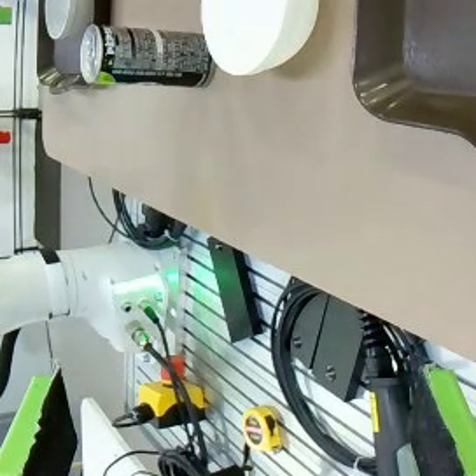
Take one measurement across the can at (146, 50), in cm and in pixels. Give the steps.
Actual size ≈ 4.7 cm
Endpoints: (146, 83), (147, 31)
Size in the image = √((147 - 146)² + (83 - 31)²) = 52 px
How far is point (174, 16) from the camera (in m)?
0.639
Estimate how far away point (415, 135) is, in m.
0.380
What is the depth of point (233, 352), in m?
0.860
